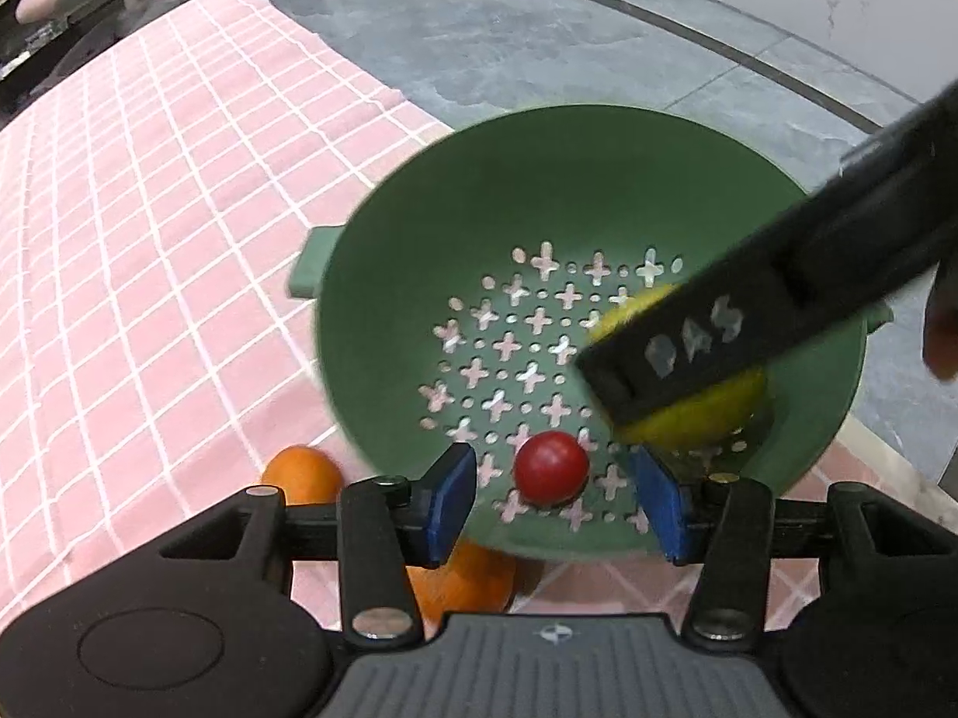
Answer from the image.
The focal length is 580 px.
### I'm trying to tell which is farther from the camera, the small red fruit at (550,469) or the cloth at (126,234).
It's the cloth.

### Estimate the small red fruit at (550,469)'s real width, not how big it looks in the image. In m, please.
0.030 m wide.

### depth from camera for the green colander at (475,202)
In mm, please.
Depth: 260 mm.

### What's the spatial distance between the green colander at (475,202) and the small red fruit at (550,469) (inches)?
Somewhere around 4.9 in.

